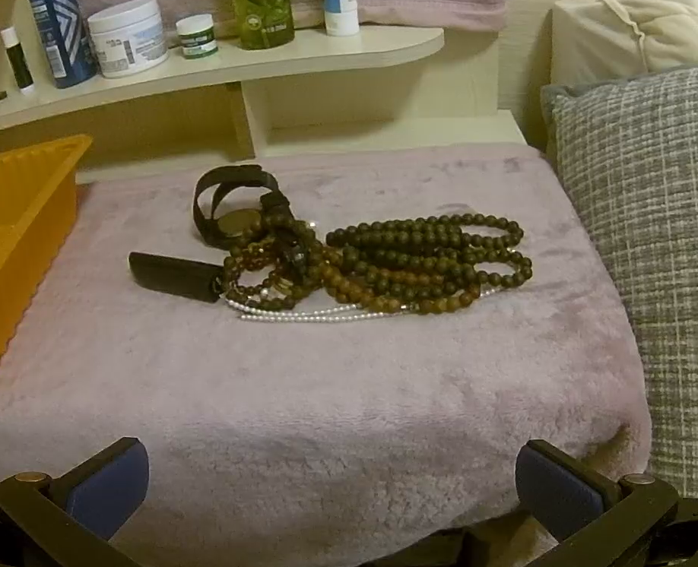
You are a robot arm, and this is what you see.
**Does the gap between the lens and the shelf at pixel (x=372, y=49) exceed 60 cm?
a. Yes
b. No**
b

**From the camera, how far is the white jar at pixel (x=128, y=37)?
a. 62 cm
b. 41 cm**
b

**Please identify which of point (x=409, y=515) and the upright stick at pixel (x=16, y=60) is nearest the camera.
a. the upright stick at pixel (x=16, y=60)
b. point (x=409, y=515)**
b

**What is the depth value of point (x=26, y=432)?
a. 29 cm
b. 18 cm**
a

